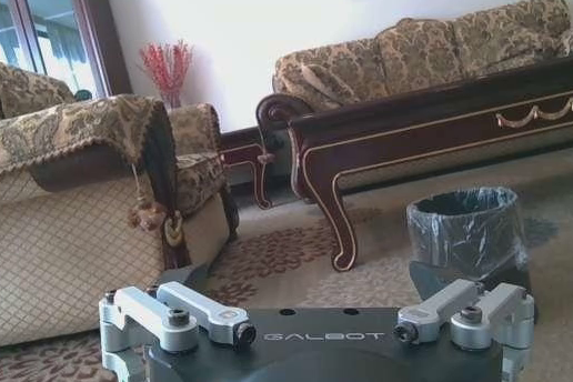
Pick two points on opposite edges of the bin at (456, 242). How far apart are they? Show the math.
Physical size ≈ 21.8 cm
Opposite edges: (412, 247), (526, 235)
Size in pixels = √((526 − 412)² + (247 − 235)²) = 115 px
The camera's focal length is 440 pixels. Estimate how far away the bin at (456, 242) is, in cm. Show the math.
Distance from the camera = focal length × physical size / size in pixels = 440 × 21.8 / 115 = 83.4 cm
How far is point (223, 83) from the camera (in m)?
3.403
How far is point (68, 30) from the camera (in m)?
3.042
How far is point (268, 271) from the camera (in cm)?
156.5
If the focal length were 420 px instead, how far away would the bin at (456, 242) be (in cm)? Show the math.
Distance from the camera = focal length × physical size / size in pixels = 420 × 21.8 / 115 = 79.6 cm
